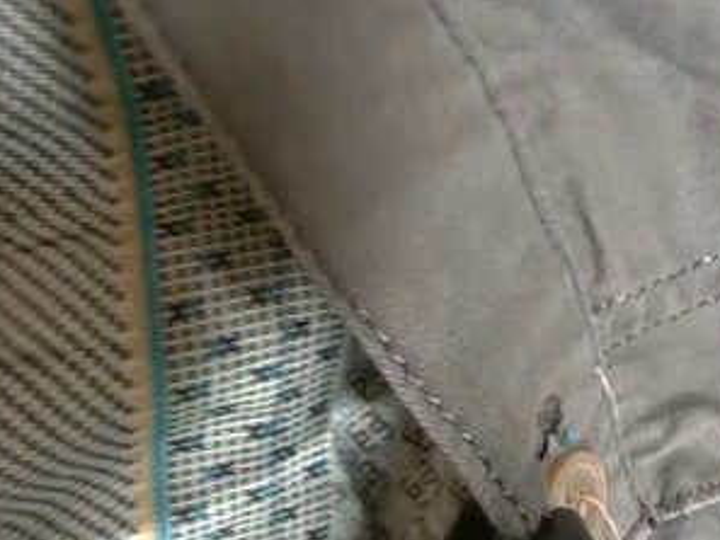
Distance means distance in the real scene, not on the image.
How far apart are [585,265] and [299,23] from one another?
0.055 meters

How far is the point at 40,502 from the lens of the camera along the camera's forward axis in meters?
0.106

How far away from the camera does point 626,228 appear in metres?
0.121

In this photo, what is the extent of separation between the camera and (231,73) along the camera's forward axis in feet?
0.342

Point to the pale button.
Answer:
(578, 483)

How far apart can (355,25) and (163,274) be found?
4.1 centimetres

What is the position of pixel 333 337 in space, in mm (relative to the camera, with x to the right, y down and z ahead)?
(-3, 9, 110)

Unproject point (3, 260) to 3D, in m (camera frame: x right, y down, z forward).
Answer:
(-0.041, -0.001, 0.103)

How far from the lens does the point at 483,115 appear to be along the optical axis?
0.374ft

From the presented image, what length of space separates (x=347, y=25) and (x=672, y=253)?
62 millimetres

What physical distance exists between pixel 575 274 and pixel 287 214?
0.045m

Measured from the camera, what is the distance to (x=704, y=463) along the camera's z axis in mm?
126

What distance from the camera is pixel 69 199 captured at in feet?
0.337

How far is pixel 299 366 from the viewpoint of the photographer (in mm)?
109

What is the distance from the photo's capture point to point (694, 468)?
12.6 centimetres
